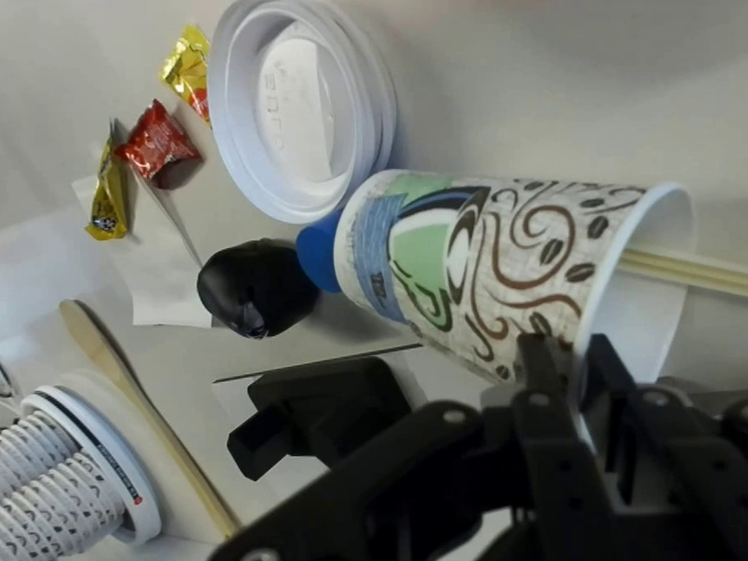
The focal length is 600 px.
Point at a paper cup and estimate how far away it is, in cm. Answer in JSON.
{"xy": [477, 257], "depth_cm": 18.0}
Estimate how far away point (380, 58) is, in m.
0.24
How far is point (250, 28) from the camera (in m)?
0.25
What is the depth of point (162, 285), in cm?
45.2
